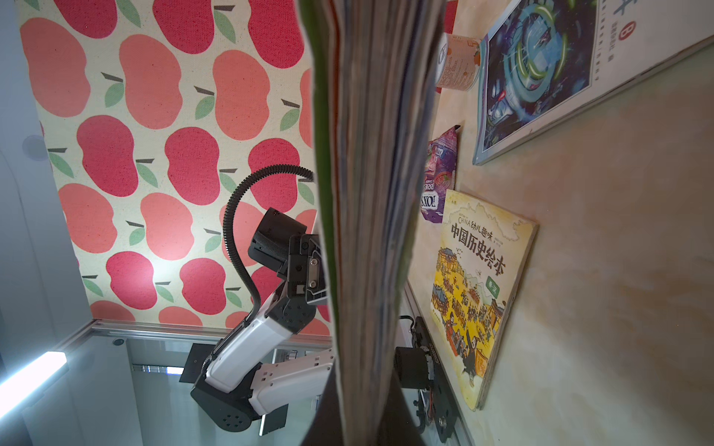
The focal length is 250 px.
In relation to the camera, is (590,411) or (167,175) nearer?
(590,411)

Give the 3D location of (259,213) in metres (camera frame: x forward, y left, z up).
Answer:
(0.695, 0.269, 0.015)

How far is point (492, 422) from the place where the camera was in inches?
11.17

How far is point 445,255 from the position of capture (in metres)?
0.432

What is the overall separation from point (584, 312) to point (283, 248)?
0.300 m

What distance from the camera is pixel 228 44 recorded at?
0.569 m

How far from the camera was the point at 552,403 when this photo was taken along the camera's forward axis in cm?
21.3

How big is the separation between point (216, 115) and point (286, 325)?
20.43 inches

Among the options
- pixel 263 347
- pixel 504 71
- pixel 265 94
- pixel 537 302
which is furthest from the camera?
pixel 265 94

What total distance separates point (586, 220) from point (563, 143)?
0.229 feet

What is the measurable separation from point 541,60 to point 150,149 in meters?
0.797

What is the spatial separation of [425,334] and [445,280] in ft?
0.420

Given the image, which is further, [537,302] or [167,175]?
[167,175]

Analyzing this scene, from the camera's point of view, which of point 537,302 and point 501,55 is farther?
point 501,55

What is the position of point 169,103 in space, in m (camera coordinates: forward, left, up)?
(0.596, 0.447, 0.257)

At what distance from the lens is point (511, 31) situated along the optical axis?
0.314 metres

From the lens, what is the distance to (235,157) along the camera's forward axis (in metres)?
0.645

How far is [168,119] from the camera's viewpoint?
0.606 m

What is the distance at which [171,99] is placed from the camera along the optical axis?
1.949 feet

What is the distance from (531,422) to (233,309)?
77.9 cm

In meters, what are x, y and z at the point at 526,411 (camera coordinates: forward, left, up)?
(0.239, -0.163, -0.173)

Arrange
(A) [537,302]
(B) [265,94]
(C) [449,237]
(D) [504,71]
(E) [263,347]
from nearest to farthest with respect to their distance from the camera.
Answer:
1. (A) [537,302]
2. (D) [504,71]
3. (E) [263,347]
4. (C) [449,237]
5. (B) [265,94]

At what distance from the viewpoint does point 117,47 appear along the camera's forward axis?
55.4 cm
